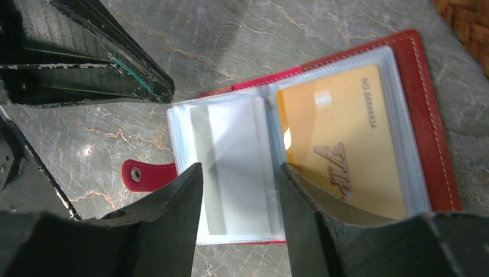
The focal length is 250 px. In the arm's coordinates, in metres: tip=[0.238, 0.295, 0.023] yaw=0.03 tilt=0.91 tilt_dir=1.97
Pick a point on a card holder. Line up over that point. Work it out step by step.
Card holder: at (228, 132)
Where the gripper would land: (243, 166)
Offset right in the image ≈ -0.009 m
Offset up in the image ≈ 0.020 m
Image right, in the arm's axes = (cos(yaw), sin(yaw)) = (cos(0.03), sin(0.03)) = (1.000, 0.030)
Image up, in the arm's axes = (-sin(yaw), cos(yaw)) = (-0.030, 1.000)
Move = offset right · image right + offset up · image up = -0.009 · (1.000, 0.030) + 0.020 · (-0.030, 1.000) = (-0.010, 0.020) m
Target = tip + move = (0.238, 0.295) + (-0.010, 0.020) = (0.228, 0.315) m
Distance to move = √((-0.010)² + 0.020²) = 0.022 m
Already lined up (within 0.02 m)? 0.022 ≥ 0.02, so no
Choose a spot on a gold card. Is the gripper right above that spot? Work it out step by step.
Gold card: at (331, 107)
Where the gripper would land: (243, 166)
Offset right in the image ≈ 0.050 m
Offset up in the image ≈ 0.035 m
Image right, in the arm's axes = (cos(yaw), sin(yaw)) = (cos(0.03), sin(0.03)) = (1.000, 0.030)
Image up, in the arm's axes = (-sin(yaw), cos(yaw)) = (-0.030, 1.000)
Move = offset right · image right + offset up · image up = 0.050 · (1.000, 0.030) + 0.035 · (-0.030, 1.000) = (0.049, 0.037) m
Target = tip + move = (0.238, 0.295) + (0.049, 0.037) = (0.287, 0.332) m
Distance to move = √(0.049² + 0.037²) = 0.061 m
Lined up (within 0.02 m)? 0.061 ≥ 0.02, so no
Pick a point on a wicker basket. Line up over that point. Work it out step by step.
Wicker basket: at (464, 14)
Where the gripper would land: (243, 166)
Offset right in the image ≈ 0.101 m
Offset up in the image ≈ 0.070 m
Image right, in the arm's axes = (cos(yaw), sin(yaw)) = (cos(0.03), sin(0.03)) = (1.000, 0.030)
Image up, in the arm's axes = (-sin(yaw), cos(yaw)) = (-0.030, 1.000)
Move = offset right · image right + offset up · image up = 0.101 · (1.000, 0.030) + 0.070 · (-0.030, 1.000) = (0.099, 0.073) m
Target = tip + move = (0.238, 0.295) + (0.099, 0.073) = (0.337, 0.368) m
Distance to move = √(0.099² + 0.073²) = 0.123 m
Already lined up (within 0.02 m)? 0.123 ≥ 0.02, so no
